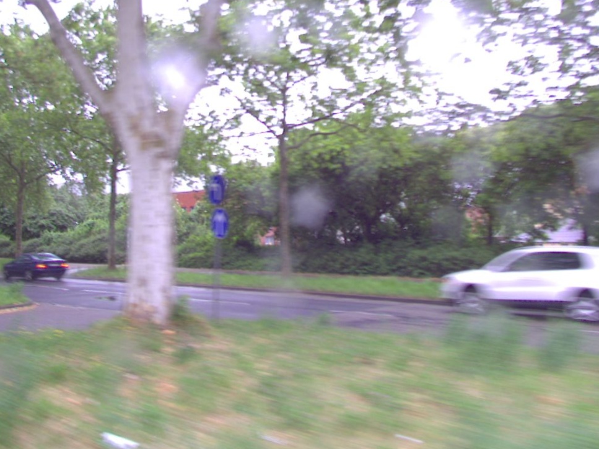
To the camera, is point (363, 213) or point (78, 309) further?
point (363, 213)

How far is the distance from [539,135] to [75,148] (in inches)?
1030

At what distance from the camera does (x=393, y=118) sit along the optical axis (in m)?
24.8

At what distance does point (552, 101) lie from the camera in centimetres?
2030

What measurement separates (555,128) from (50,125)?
25.6 m

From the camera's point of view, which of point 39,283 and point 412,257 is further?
point 39,283

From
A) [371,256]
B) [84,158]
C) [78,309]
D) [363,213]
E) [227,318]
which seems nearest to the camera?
[227,318]

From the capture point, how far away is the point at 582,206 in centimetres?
2653

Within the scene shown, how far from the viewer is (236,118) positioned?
82.7 ft

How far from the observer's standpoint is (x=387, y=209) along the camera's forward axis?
3337 cm

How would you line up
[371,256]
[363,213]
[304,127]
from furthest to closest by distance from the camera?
[363,213]
[371,256]
[304,127]

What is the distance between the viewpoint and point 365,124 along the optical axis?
26569 millimetres

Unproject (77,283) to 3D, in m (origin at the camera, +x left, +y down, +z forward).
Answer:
(10.68, 2.78, 29.35)

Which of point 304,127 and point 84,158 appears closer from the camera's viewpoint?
point 304,127

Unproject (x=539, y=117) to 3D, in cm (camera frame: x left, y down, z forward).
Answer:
(-706, -306, 1846)

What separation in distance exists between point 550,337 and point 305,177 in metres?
23.2

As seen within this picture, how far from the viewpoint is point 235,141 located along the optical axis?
26.3 metres

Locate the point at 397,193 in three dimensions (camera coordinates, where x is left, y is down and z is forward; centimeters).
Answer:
(-512, -157, 3241)

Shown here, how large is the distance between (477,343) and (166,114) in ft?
18.6

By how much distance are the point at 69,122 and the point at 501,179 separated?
66.5ft

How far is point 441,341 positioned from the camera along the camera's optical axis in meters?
9.73

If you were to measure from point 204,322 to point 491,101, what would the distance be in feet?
44.1

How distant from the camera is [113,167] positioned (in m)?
37.0
